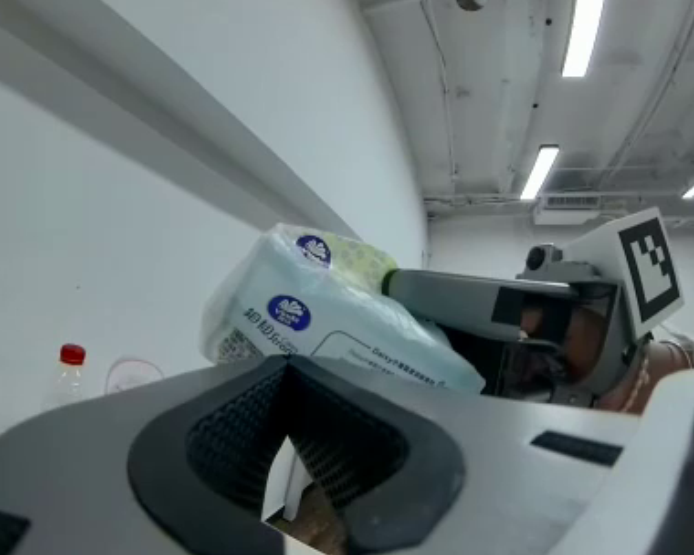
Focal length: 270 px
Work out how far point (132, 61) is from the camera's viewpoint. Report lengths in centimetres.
30.6 centimeters
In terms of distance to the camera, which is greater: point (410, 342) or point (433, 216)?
point (433, 216)
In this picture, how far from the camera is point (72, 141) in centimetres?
29.5 centimeters
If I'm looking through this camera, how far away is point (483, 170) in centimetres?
371.3 centimeters
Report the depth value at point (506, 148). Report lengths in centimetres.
321.3 centimeters
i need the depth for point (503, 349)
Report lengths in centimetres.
15.0 centimeters
